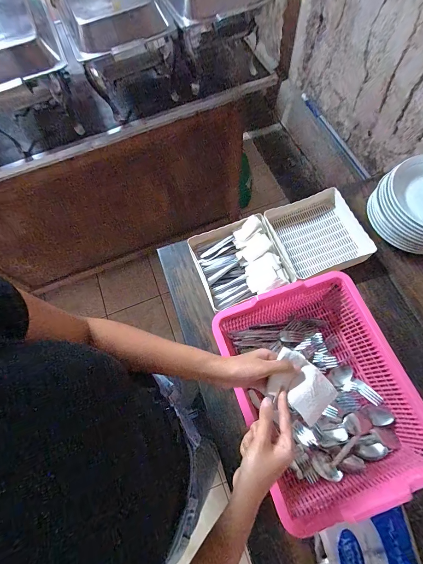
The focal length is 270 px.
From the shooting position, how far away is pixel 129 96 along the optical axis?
832 millimetres

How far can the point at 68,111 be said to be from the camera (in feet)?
2.638

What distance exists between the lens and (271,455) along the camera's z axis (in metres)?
0.357

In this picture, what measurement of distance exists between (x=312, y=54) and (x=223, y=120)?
1.019 meters

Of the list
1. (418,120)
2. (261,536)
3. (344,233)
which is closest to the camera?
(261,536)

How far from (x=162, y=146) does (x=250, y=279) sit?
22.93 inches

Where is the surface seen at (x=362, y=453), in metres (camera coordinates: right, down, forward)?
(0.292, 0.331, 0.527)

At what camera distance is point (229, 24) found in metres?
0.729

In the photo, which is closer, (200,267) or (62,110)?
(200,267)

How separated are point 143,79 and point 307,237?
0.650 meters

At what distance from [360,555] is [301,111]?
6.421 feet

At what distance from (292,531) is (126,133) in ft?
3.327

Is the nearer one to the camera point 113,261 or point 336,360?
point 336,360

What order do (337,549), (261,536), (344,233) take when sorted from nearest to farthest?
(337,549) → (261,536) → (344,233)

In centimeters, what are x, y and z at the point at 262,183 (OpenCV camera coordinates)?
(32.9, -63.3, 175.1)

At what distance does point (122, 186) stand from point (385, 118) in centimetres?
119.1

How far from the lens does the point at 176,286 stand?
28.76 inches

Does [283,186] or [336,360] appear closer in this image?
[336,360]

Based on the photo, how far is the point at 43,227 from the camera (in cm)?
102.1

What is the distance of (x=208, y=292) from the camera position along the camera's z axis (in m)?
0.683

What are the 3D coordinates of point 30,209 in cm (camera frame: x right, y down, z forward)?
(-62.5, -25.1, 94.6)

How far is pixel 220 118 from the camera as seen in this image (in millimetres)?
900

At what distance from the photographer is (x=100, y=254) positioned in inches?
50.38
